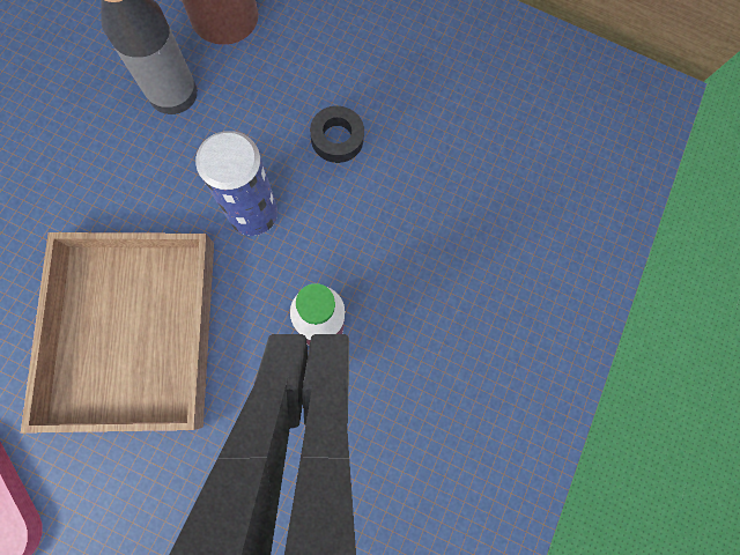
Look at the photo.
**Question:** distance from camera to the point at [655, 438]? Report lengths in inches. A rough figure will do. Say it as you would aloud.
**Answer:** Forty-five inches.

**Question:** The tray located at [120, 333] — depth? Report lengths in inches. A rough figure will do. Say it as you would aloud.
**Answer:** Twenty inches.

**Question:** Depth estimate for the can located at [237, 182], please. Report lengths in inches. A rough figure will do. Say it as you would aloud.
**Answer:** Sixteen inches.

**Question:** Give the 3D distance separating the bottle located at [317, 311] and the point at [720, 545]. Report lengths in inches. A rough figure will do. Say it as you would aloud.
**Answer:** Forty-nine inches.

**Question:** How far does the bottle located at [317, 311] lie from the point of view of this shot? Report lengths in inches. A rough figure will do. Say it as you would aloud.
**Answer:** Fifteen inches.

**Question:** Of the point at [95, 93] and the point at [673, 215], is the latter farther from the camera?
**Answer:** Yes.

**Question:** So which is further, the point at [720, 545] or the point at [419, 289]?
**Answer:** The point at [720, 545].

**Question:** Give me the direct distance from the point at [95, 93] to the can located at [237, 182]. Report lengths in inches. A rough figure will do. Say it as you would aloud.
**Answer:** Eleven inches.

